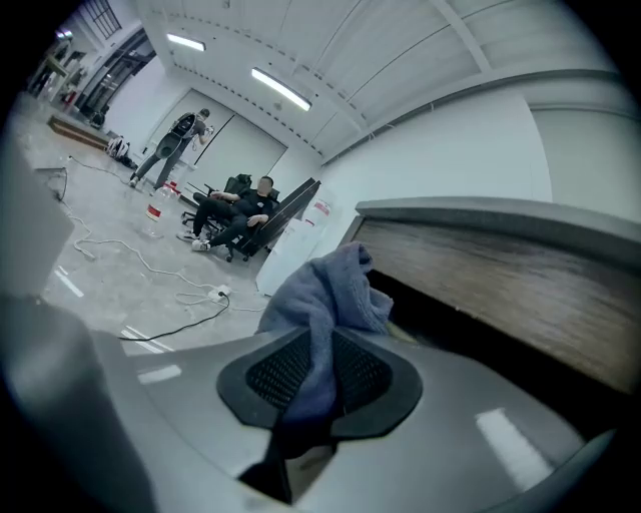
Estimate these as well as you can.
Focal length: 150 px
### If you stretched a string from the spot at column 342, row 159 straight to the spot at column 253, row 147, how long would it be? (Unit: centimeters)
Approximately 202.5 centimeters.

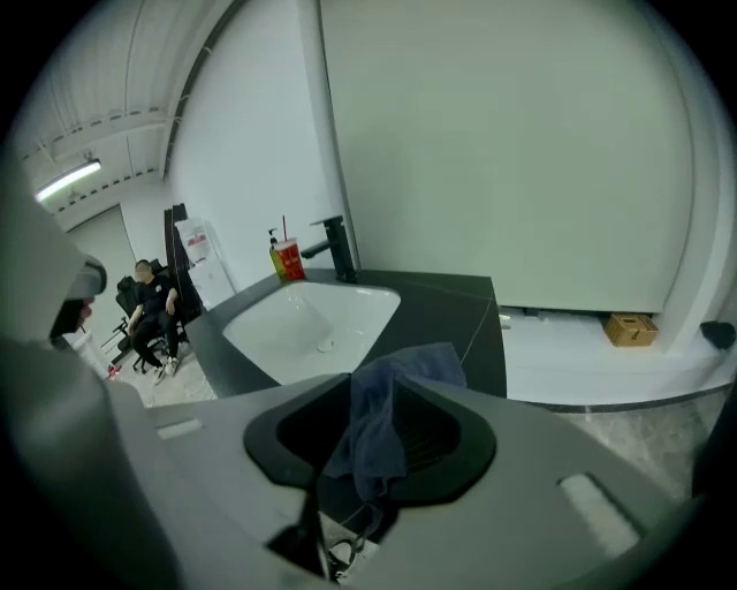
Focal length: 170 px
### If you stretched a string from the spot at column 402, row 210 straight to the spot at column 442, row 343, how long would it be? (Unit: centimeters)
Approximately 52.2 centimeters.

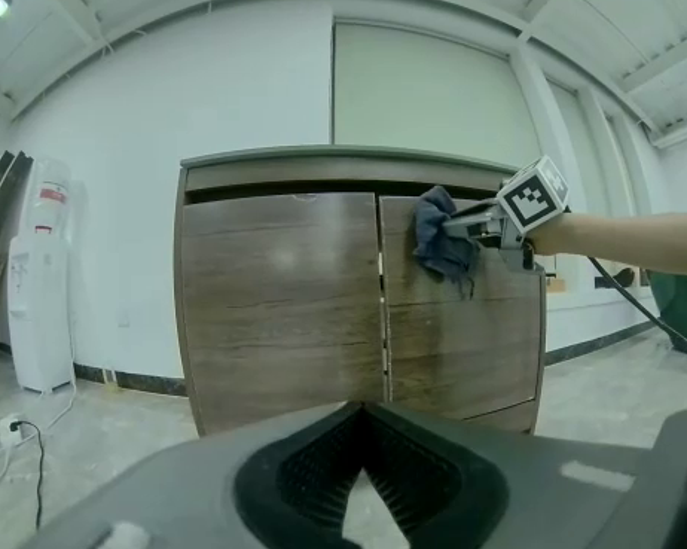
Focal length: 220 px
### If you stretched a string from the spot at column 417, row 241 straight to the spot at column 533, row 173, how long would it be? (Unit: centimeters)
Approximately 20.6 centimeters.

